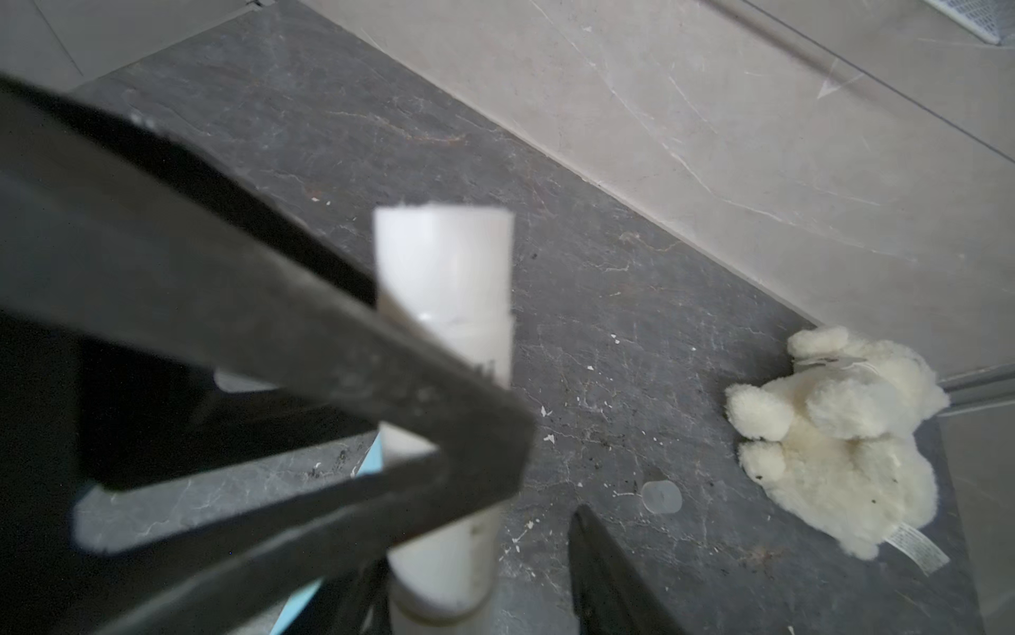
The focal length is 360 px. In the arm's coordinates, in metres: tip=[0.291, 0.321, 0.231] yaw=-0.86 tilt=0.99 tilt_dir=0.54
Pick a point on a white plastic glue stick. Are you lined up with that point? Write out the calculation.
White plastic glue stick: pixel (442, 247)
Where the gripper would land if lowered vertically: (481, 520)
Gap right in the image ≈ -0.023 m
Gap up in the image ≈ 0.033 m
Image right, in the arm's axes = (cos(yaw), sin(yaw)) = (cos(-0.86), sin(-0.86)) = (0.652, -0.758)
Image up, in the arm's axes = (-sin(yaw), cos(yaw)) = (0.758, 0.652)
Move = gap right * image right + gap up * image up = -0.023 * (0.652, -0.758) + 0.033 * (0.758, 0.652) = (0.010, 0.039) m
Target = tip + move = (0.291, 0.321) + (0.010, 0.039) = (0.301, 0.360) m
Length of the move = sqrt(0.010^2 + 0.039^2) = 0.040 m
Lined up (within 0.02 m)? 0.040 >= 0.02, so no
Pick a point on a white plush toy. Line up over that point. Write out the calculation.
White plush toy: pixel (833, 459)
Where the gripper would land if lowered vertically: (481, 520)
Gap right in the image ≈ 0.369 m
Gap up in the image ≈ 0.047 m
Image right, in the arm's axes = (cos(yaw), sin(yaw)) = (cos(-0.86), sin(-0.86)) = (0.652, -0.758)
Image up, in the arm's axes = (-sin(yaw), cos(yaw)) = (0.758, 0.652)
Move = gap right * image right + gap up * image up = 0.369 * (0.652, -0.758) + 0.047 * (0.758, 0.652) = (0.276, -0.249) m
Target = tip + move = (0.291, 0.321) + (0.276, -0.249) = (0.567, 0.072) m
Length of the move = sqrt(0.276^2 + (-0.249)^2) = 0.372 m
Lined up already (within 0.02 m)? 0.372 >= 0.02, so no
